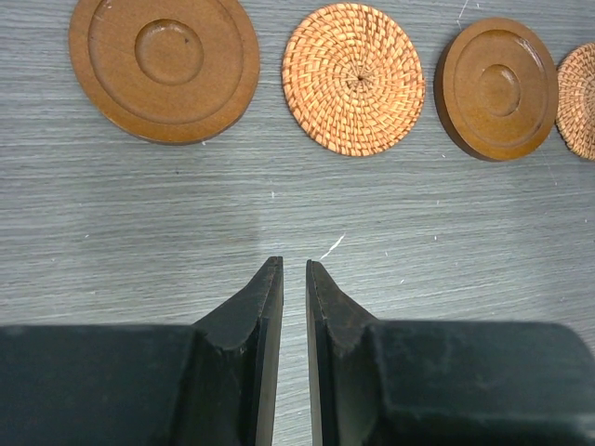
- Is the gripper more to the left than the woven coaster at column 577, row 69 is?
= yes
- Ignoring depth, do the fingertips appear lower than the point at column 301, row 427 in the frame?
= no
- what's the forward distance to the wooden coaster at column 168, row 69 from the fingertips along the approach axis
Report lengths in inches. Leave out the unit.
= 5.2
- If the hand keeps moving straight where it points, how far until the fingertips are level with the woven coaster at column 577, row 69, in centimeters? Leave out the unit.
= 21.1
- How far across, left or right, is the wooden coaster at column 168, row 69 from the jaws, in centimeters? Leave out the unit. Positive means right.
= -7.8
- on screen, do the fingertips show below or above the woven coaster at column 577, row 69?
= below
